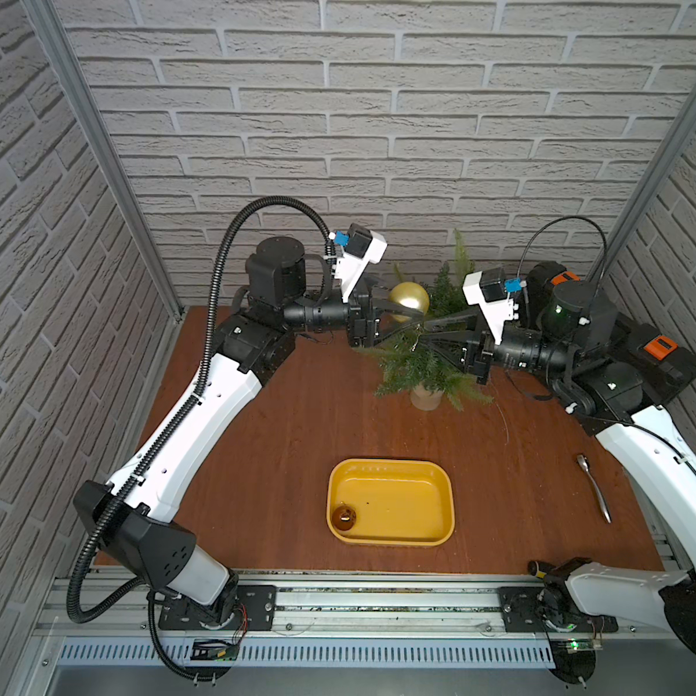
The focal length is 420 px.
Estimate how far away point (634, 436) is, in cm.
44.4
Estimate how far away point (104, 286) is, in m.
0.92
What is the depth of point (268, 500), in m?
0.88
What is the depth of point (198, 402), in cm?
45.8
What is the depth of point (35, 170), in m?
0.71
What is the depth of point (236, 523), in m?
0.85
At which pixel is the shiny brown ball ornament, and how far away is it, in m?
(344, 517), 0.822 m
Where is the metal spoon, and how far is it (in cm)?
(607, 516), 85.3 cm
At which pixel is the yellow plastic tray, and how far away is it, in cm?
(395, 503), 87.8 cm
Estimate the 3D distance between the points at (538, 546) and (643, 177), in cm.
83.9
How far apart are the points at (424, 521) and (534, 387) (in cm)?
46.1
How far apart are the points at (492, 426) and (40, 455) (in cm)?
91.1
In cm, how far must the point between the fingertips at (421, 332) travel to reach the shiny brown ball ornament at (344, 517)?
43.2
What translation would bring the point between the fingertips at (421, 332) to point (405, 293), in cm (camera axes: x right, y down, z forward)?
-2.6, -5.2, -2.3
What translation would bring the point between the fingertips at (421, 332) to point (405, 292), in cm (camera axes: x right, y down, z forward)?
-2.7, -5.5, -2.4
